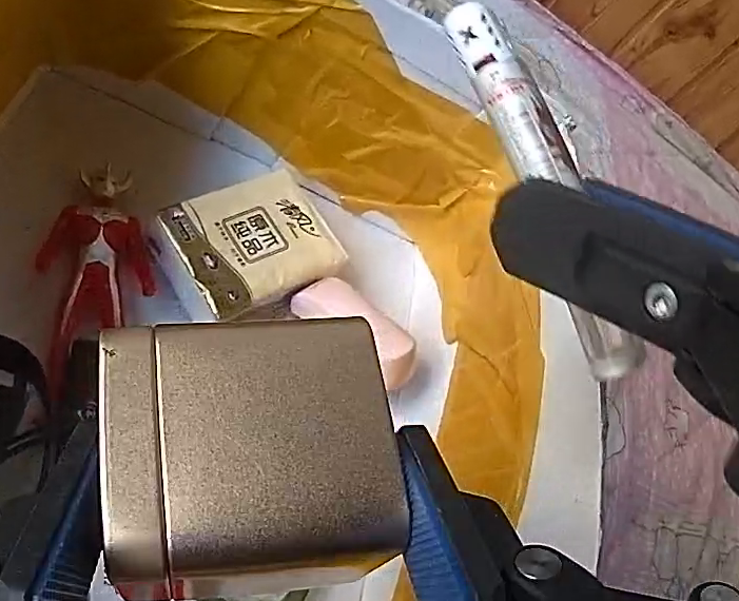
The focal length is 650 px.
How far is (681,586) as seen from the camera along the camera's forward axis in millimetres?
365

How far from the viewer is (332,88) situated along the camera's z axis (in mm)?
275

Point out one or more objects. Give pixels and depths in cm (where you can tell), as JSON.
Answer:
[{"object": "pink block", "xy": [387, 346]}, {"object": "tissue pack", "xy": [252, 247], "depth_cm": 26.6}, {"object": "gold metal tin", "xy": [252, 445], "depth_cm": 10.5}]

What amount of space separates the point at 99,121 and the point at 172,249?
0.078 metres

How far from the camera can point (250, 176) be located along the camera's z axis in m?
0.310

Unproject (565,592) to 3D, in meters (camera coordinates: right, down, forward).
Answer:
(0.027, 0.038, 0.076)

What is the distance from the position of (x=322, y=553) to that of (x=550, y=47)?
1.852 feet

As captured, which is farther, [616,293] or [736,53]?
[736,53]

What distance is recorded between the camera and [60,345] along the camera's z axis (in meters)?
0.222

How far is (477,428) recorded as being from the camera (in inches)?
9.67

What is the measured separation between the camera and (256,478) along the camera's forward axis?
0.336 ft

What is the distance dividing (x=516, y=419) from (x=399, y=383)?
0.059m

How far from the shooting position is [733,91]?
0.596 m

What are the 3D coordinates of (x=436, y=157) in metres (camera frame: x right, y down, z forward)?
(0.033, -0.066, 0.299)

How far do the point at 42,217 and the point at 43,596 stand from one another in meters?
0.209

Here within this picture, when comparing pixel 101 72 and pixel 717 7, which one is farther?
pixel 717 7

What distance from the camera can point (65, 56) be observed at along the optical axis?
0.869 ft

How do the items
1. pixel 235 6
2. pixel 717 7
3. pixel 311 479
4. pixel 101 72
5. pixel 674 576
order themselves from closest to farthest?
pixel 311 479, pixel 235 6, pixel 101 72, pixel 674 576, pixel 717 7
